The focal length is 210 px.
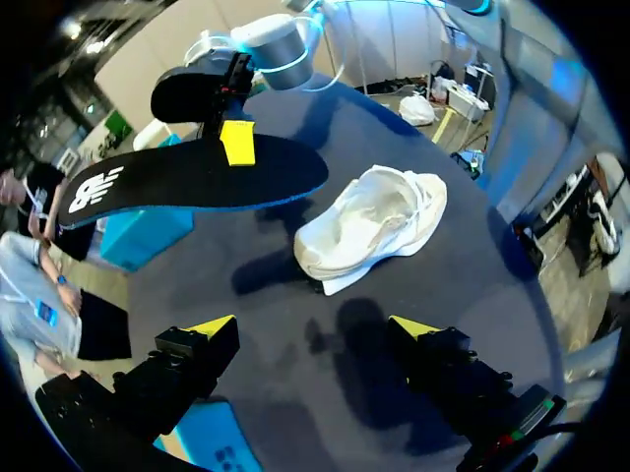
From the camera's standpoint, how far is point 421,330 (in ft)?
0.28

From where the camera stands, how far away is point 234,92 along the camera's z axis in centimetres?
15.4

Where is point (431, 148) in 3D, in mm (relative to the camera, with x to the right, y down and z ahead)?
(288, -224, 412)

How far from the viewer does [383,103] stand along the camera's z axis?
173.7 centimetres

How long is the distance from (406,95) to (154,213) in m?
2.50

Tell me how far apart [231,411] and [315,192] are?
467 mm

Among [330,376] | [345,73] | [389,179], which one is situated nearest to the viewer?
[389,179]

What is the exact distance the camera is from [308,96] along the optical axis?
0.65 meters

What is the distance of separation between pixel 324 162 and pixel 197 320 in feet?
1.25

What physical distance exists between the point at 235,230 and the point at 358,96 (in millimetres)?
595

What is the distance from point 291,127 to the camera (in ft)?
1.85

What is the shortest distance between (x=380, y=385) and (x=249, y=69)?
429 mm

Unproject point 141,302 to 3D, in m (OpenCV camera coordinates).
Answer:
(-0.479, 0.172, 0.413)

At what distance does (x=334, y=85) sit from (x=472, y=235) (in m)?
0.75

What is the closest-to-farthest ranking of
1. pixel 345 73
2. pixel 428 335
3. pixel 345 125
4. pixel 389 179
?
1. pixel 428 335
2. pixel 389 179
3. pixel 345 125
4. pixel 345 73

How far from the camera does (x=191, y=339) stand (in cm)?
6.2

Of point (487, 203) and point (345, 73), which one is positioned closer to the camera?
point (487, 203)

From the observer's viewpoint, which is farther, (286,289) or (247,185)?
(286,289)

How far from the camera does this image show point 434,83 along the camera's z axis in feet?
4.92

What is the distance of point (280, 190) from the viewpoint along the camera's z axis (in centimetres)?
15.0

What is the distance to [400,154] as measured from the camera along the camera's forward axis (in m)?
0.42

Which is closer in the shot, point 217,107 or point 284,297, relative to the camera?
point 217,107

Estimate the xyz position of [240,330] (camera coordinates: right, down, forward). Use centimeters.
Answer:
(-12.9, 16.0, 33.0)
